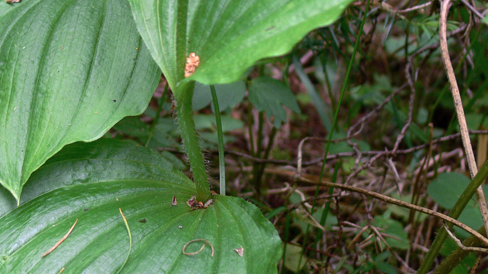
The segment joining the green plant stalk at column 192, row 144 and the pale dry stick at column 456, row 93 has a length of 11.5 centimeters.
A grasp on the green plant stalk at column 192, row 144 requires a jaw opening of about 0.6 centimeters.
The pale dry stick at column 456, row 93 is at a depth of 32.3 centimeters.
